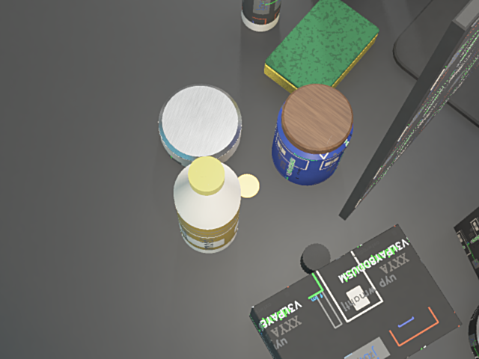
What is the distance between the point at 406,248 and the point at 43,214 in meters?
0.363

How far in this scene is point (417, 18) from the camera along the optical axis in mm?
870

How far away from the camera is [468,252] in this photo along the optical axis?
79.5cm

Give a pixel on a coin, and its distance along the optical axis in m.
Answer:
(248,185), 0.817 m

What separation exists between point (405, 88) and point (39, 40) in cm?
40.2

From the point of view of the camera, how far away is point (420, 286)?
2.374 ft

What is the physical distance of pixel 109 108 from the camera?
84.1 cm

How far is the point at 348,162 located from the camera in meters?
0.829

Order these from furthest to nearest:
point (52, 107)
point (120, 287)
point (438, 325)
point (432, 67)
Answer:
1. point (52, 107)
2. point (120, 287)
3. point (438, 325)
4. point (432, 67)

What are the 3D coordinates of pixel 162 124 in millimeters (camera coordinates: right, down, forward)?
(-79, -56, 800)

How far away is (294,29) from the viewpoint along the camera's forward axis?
840mm

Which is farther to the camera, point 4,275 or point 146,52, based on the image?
point 146,52

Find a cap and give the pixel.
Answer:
[314,257]

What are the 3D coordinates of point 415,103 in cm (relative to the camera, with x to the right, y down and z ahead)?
(10.4, -4.5, 46.8)

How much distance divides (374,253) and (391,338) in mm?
79

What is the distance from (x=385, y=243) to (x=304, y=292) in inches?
3.53

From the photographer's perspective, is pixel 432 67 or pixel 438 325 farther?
pixel 438 325

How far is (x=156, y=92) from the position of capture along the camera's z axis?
84.7 cm

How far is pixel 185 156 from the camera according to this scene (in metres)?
0.792
